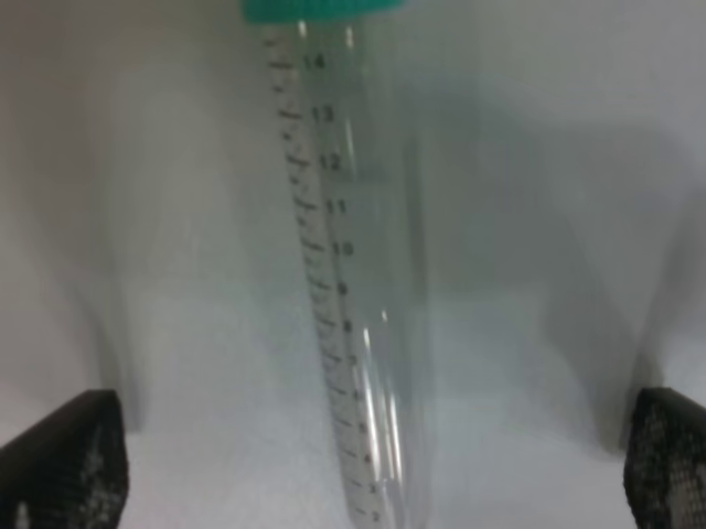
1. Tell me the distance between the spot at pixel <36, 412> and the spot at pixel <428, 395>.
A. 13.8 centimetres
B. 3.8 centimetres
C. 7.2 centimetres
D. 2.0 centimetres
C
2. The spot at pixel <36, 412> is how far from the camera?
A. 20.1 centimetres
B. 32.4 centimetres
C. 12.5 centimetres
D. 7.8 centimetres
C
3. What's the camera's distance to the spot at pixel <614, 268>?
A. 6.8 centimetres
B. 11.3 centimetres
B
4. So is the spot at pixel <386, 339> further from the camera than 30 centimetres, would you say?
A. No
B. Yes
A
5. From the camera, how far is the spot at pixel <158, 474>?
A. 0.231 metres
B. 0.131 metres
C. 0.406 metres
B
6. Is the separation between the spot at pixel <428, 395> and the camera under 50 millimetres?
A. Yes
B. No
B
